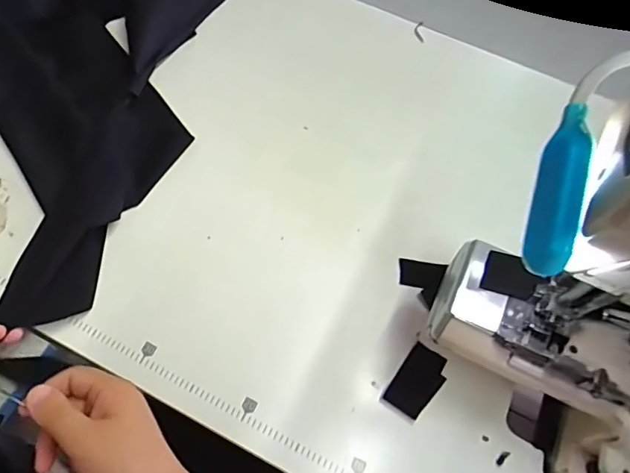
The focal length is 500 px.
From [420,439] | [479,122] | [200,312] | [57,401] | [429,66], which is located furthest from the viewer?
[429,66]

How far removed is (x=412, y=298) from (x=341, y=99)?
10.57 inches

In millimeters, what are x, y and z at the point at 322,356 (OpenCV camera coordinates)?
(6, 106, 443)

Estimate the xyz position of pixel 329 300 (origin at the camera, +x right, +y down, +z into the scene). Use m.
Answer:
(0.013, 0.059, 0.462)

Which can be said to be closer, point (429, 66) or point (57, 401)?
point (57, 401)

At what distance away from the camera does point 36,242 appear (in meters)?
0.406

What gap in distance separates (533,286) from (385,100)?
0.341m

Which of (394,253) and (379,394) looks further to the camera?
(394,253)

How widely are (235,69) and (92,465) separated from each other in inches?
17.39

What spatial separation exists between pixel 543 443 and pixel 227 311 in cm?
30.4

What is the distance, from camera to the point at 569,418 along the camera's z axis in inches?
16.68

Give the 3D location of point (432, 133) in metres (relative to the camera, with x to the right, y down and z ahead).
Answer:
(0.134, -0.117, 0.585)

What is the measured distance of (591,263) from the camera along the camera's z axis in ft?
0.882

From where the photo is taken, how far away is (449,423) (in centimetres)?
43.4

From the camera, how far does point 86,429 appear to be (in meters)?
0.331

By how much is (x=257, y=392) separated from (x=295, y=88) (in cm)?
35.1

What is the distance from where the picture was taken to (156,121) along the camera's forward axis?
51.9 cm

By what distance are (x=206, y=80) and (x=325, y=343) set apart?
0.329 m

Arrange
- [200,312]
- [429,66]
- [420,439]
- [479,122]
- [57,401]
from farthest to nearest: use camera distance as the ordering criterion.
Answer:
[429,66]
[479,122]
[200,312]
[420,439]
[57,401]

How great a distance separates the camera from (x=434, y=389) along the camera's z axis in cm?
43.9

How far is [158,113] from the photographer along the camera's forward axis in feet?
1.727

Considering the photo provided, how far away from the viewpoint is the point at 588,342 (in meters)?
0.344

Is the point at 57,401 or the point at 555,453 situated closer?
the point at 57,401
